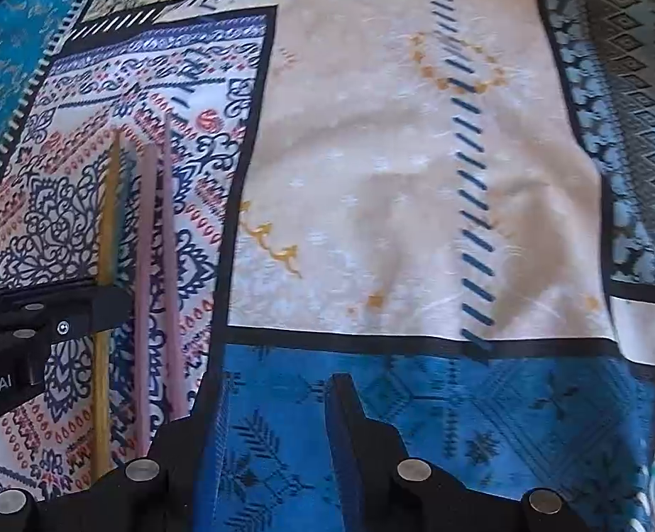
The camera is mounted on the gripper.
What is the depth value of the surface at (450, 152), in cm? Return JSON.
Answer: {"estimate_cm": 18.8}
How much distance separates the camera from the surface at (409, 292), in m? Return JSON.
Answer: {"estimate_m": 0.169}
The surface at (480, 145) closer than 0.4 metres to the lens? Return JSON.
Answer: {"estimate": true}
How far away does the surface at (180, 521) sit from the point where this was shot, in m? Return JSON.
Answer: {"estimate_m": 0.059}
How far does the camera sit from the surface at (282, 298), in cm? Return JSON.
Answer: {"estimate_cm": 17.3}
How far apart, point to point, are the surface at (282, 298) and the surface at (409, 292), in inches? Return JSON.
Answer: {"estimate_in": 2.0}
